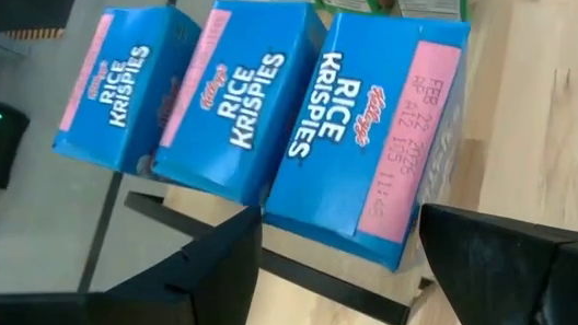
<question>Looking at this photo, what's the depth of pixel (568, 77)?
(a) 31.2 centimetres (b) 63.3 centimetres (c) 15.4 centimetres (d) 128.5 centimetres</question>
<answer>a</answer>
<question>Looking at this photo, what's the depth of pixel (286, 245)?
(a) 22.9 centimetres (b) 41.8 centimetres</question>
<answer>a</answer>
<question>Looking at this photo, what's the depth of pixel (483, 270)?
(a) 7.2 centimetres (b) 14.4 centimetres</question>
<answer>a</answer>
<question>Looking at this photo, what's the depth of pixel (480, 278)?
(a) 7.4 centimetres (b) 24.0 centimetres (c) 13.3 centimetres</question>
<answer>a</answer>
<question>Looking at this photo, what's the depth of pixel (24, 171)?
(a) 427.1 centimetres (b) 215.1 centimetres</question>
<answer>b</answer>
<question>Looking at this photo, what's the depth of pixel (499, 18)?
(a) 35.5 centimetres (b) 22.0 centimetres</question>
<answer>a</answer>
